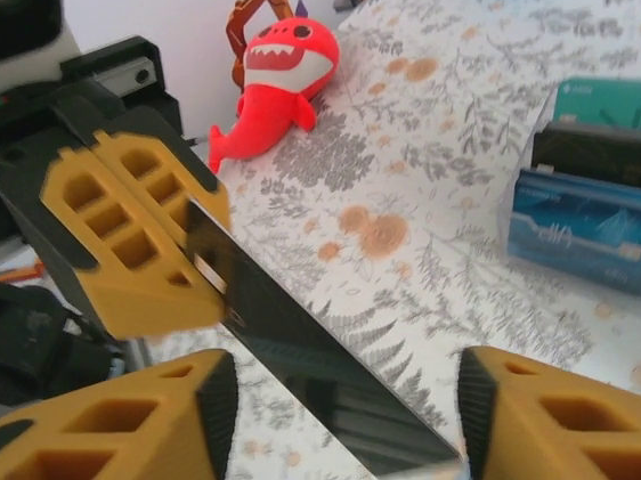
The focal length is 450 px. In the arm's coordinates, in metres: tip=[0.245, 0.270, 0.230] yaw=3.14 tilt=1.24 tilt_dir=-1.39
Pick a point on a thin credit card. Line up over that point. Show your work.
Thin credit card: at (310, 356)
Going straight down, the gripper lands at: (400, 408)
Gap right in the image ≈ -0.021 m
Gap up in the image ≈ 0.014 m
Image right, in the arm's axes = (cos(yaw), sin(yaw)) = (cos(3.14), sin(3.14)) = (-1.000, 0.002)
Image up, in the arm's axes = (-sin(yaw), cos(yaw)) = (-0.002, -1.000)
Move = gap right * image right + gap up * image up = -0.021 * (-1.000, 0.002) + 0.014 * (-0.002, -1.000) = (0.021, -0.014) m
Target = tip + move = (0.245, 0.270) + (0.021, -0.014) = (0.266, 0.256) m
Length of the move = sqrt(0.021^2 + (-0.014)^2) = 0.025 m
Already lined up (within 0.02 m)? 0.025 >= 0.02, so no
